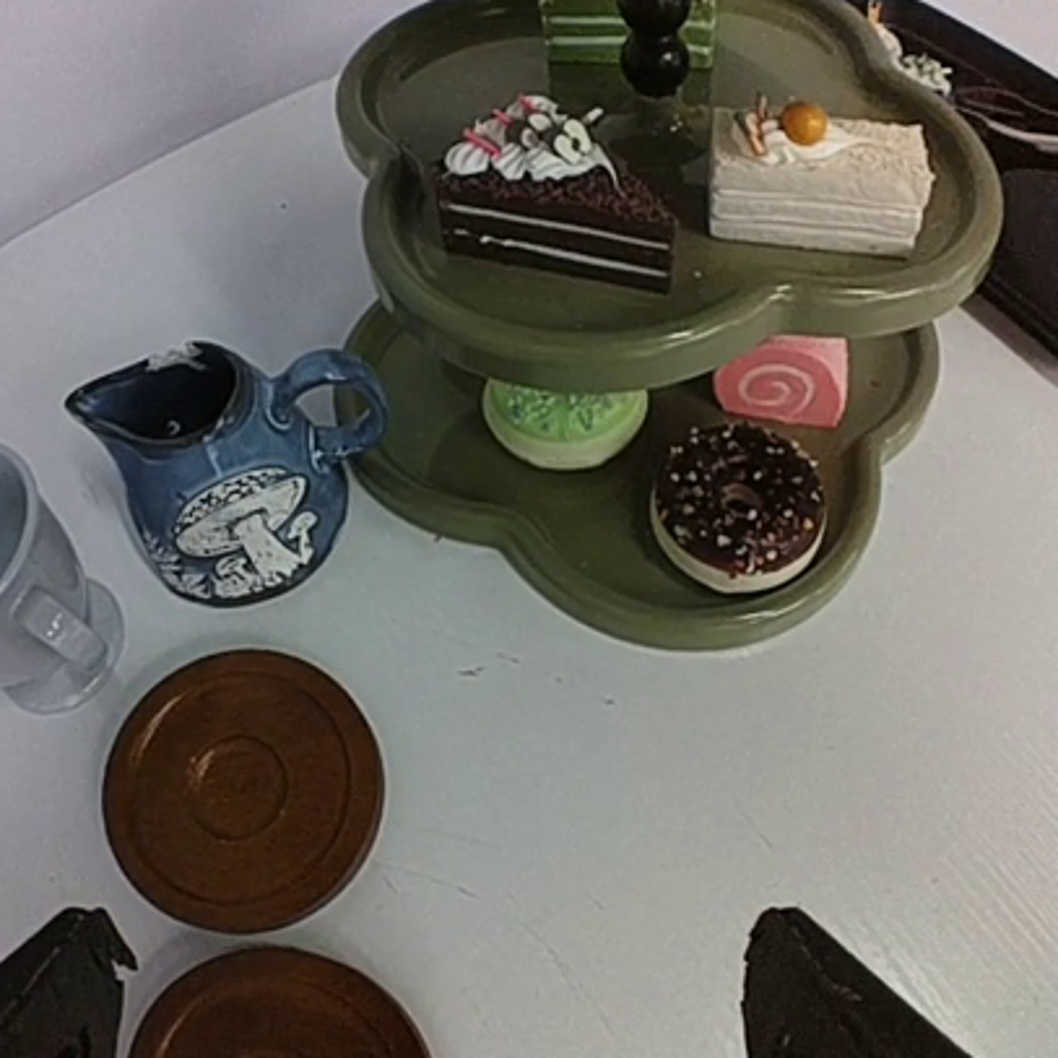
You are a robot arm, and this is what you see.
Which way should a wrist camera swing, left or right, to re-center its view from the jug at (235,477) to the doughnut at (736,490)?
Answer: Right
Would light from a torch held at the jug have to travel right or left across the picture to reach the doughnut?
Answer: Right
